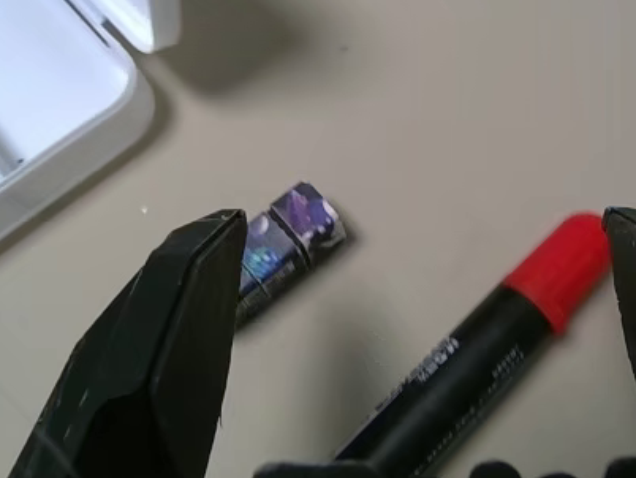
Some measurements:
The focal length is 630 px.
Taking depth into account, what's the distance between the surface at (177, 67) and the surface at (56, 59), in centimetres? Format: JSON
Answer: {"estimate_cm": 3.9}
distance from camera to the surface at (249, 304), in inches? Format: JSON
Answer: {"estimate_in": 6.4}
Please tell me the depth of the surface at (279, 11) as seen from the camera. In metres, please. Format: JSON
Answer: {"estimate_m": 0.213}
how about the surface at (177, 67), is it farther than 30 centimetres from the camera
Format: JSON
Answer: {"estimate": false}
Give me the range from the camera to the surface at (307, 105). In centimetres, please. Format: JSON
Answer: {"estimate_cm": 19.5}
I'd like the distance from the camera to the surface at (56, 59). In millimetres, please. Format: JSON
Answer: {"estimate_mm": 206}
